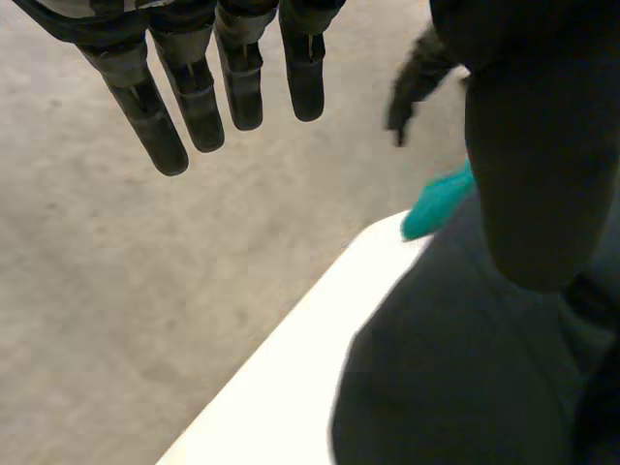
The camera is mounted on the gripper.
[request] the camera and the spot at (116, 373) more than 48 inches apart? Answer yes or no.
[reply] No
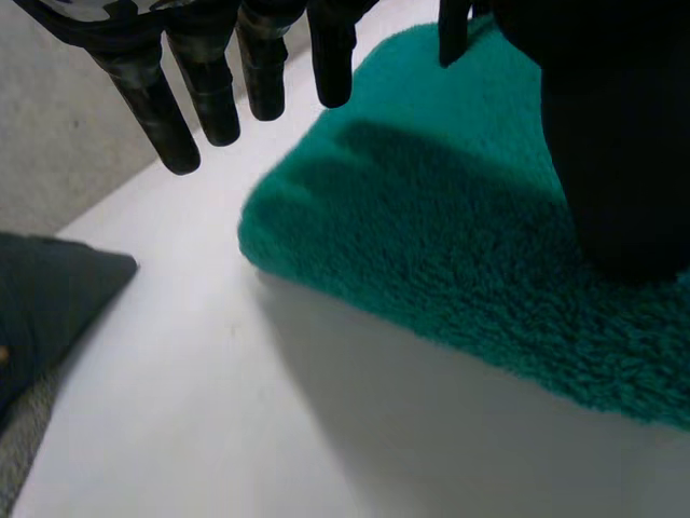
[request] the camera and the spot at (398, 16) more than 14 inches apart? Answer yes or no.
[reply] Yes
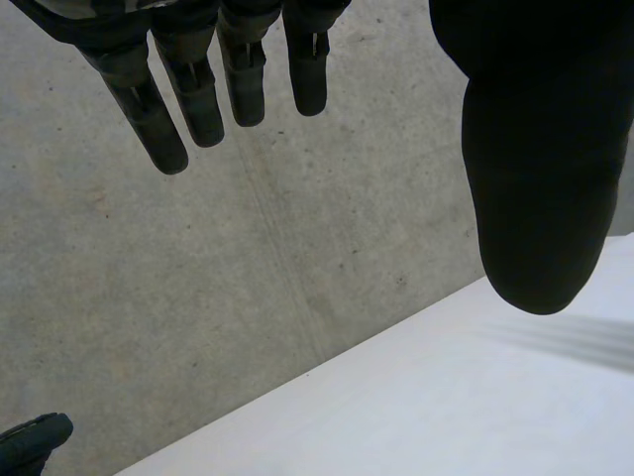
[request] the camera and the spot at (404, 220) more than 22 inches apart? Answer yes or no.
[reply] Yes
